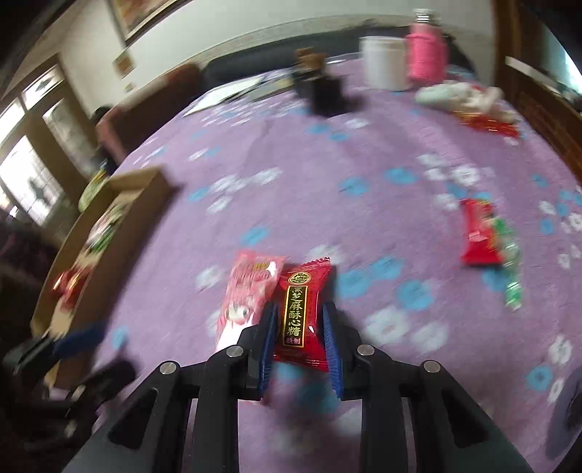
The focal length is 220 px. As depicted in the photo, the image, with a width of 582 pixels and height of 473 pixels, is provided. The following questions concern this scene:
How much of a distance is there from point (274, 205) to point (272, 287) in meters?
0.086

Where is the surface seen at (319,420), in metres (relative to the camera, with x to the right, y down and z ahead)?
(0.012, 0.089, 0.093)

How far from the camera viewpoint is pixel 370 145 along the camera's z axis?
20.6 centimetres

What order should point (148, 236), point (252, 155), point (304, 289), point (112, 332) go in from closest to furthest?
1. point (304, 289)
2. point (112, 332)
3. point (148, 236)
4. point (252, 155)

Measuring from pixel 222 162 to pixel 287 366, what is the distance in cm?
23.6

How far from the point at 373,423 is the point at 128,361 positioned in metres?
0.188

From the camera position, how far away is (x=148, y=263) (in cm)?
18.6

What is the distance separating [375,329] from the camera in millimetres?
115

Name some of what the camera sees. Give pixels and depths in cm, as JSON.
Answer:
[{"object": "tablecloth", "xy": [327, 174], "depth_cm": 19.4}, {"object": "red candy packet", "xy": [299, 312], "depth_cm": 11.2}]

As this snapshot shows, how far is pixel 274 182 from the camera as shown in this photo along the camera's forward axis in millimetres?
204

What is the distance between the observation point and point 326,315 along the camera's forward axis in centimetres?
10.6

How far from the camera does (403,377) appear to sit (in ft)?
0.211

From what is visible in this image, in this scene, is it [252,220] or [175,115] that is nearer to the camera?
[252,220]

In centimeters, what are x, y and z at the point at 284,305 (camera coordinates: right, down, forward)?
(-0.6, 2.9, 11.7)

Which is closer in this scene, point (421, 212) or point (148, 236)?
point (421, 212)

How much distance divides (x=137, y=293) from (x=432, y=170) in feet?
0.973

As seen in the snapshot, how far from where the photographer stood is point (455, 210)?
14.3cm

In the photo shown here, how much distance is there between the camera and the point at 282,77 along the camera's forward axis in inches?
16.99
